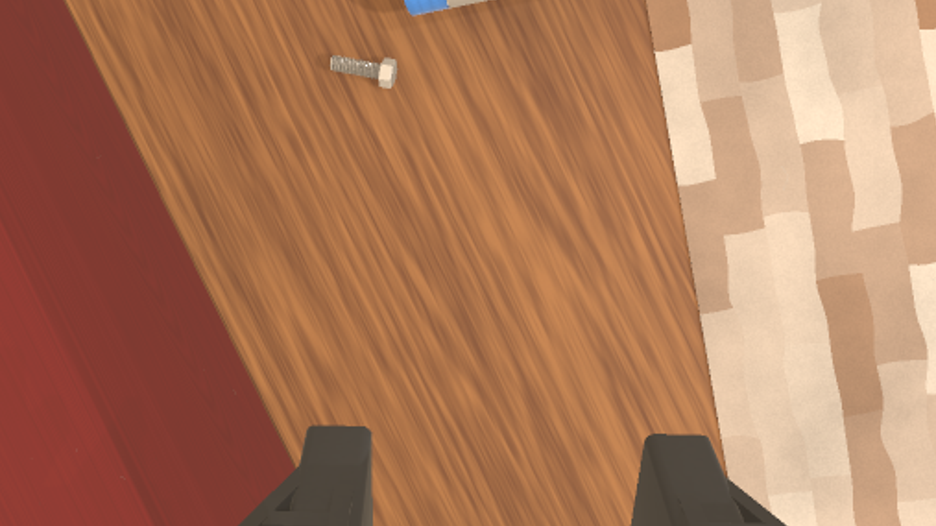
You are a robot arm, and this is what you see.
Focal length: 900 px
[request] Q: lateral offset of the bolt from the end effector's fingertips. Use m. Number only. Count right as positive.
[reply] -0.035
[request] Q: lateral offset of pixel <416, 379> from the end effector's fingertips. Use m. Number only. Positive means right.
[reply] -0.016
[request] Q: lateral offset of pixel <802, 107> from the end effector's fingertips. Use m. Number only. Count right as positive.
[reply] +0.118
